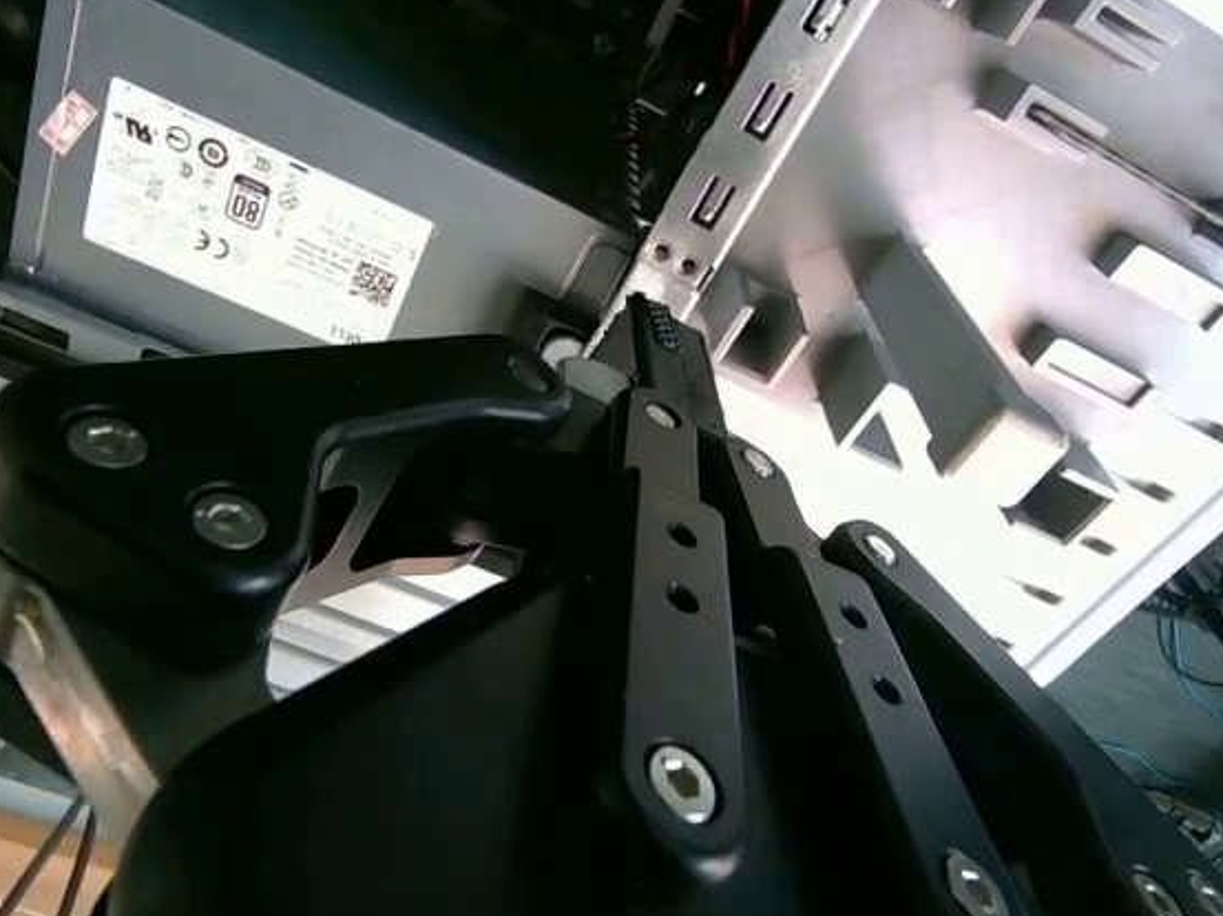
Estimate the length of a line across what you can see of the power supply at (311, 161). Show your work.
Actual span ≈ 13.6 cm
Opposite edges: (32, 119), (613, 207)
Span in the image = √((613 − 32)² + (207 − 119)²) = 588 px
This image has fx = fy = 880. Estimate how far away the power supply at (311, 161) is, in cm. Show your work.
Distance = focal length × actual span / span in the image = 880 × 13.6 / 588 = 20.4 cm
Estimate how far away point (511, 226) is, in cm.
20.8
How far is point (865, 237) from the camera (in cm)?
36.3
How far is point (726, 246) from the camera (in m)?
0.194
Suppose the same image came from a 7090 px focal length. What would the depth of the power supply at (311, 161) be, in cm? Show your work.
Distance = focal length × actual span / span in the image = 7090 × 13.6 / 588 = 164.0 cm
